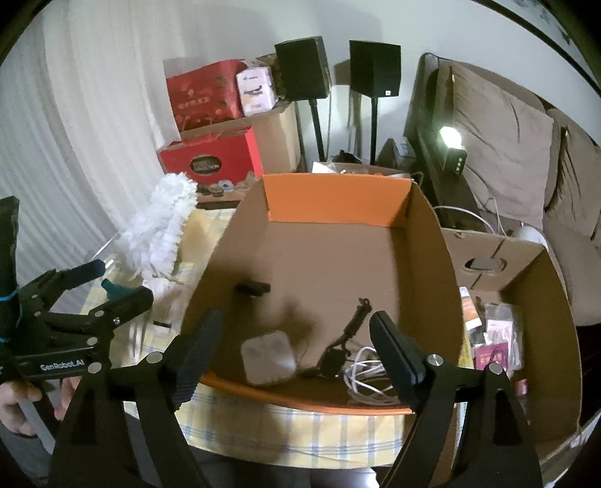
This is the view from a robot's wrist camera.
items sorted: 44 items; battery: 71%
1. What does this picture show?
It shows a black gripper in front of an open cardboard box with a few electronic-looking items and a cable inside, in a room with a sofa and speakers.
2. what is distance of the surface at 195,224 to the camera
Measure in cm.
About 34.8 cm.
3. Looking from the camera, how much further away is the open cardboard box located at 240,233 than the white square case located at 269,360 in cm?
About 7.1 cm.
4. Depth check: is the surface at 218,382 in front of the surface at 401,265 from the camera's point of view? Return a boolean.
True
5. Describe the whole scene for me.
An open cardboard box sits on a checked tablecloth, holding a white rounded-square item, a white cable and some small black items. Behind it are red boxes and two black speakers on stands, with a fluffy white duster to the left. A second open box and a sofa with cushions are on the right, and black gripper parts show in the foreground.
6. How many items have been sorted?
44 items have been sorted.
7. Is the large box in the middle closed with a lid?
No, the large box in the middle is open.
8. Which of the surface at 349,157 or the surface at 400,298 is the shorter distance from the camera?
The surface at 400,298.
